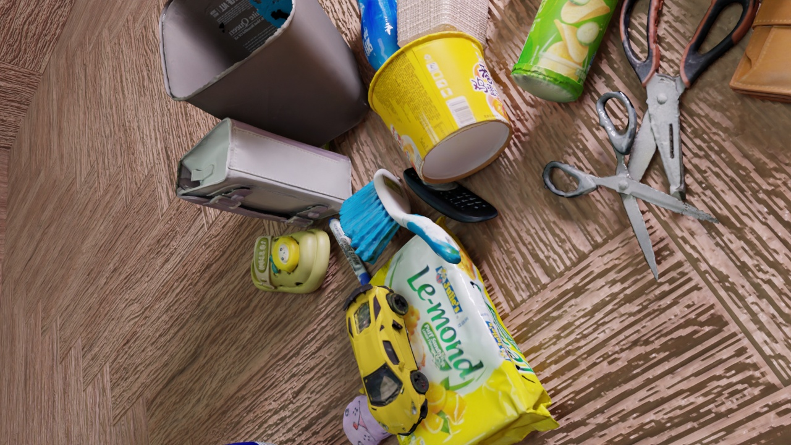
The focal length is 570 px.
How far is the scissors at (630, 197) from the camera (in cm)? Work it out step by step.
Opposite edges: (600, 96), (717, 223)
True size across the line of sight ≈ 15.3 cm
Apparent size = √((717 − 600)² + (223 − 96)²) = 173 px
Distance = focal length × true size / apparent size = 570 × 15.3 / 173 = 50.4 cm
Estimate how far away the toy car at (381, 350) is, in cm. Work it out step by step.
Opposite edges: (367, 283), (409, 434)
True size across the line of sight ≈ 15.8 cm
Apparent size = √((409 − 367)² + (434 − 283)²) = 157 px
Distance = focal length × true size / apparent size = 570 × 15.8 / 157 = 57.4 cm
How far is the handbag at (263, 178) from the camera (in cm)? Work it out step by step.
Opposite edges: (186, 153), (343, 203)
True size across the line of sight ≈ 22.5 cm
Apparent size = √((343 − 186)² + (203 − 153)²) = 165 px
Distance = focal length × true size / apparent size = 570 × 22.5 / 165 = 77.7 cm
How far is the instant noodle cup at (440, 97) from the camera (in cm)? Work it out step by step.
Opposite edges: (412, 41), (463, 178)
True size across the line of sight ≈ 15.7 cm
Apparent size = √((463 − 412)² + (178 − 41)²) = 146 px
Distance = focal length × true size / apparent size = 570 × 15.7 / 146 = 61.3 cm
